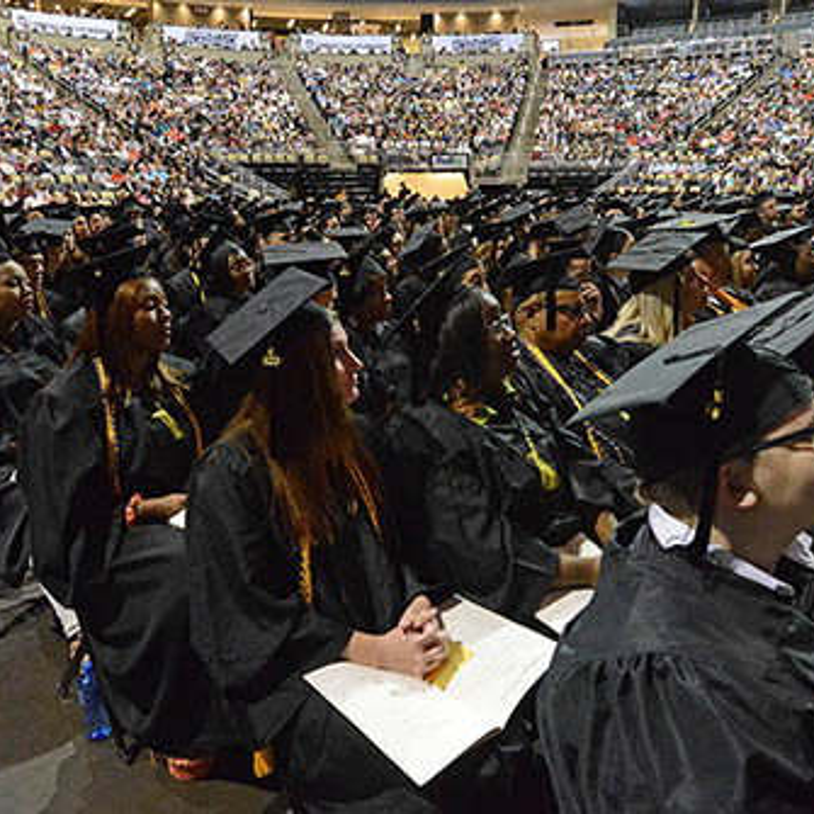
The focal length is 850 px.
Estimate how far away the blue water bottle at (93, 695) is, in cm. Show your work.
Edges: (83, 659), (100, 741)
True span ≈ 31.9 cm
Span in pixels = sqrt((100 - 83)^2 + (741 - 659)^2) = 84 px
Depth = focal length * true span / span in pixels = 850 * 31.9 / 84 = 322.8 cm
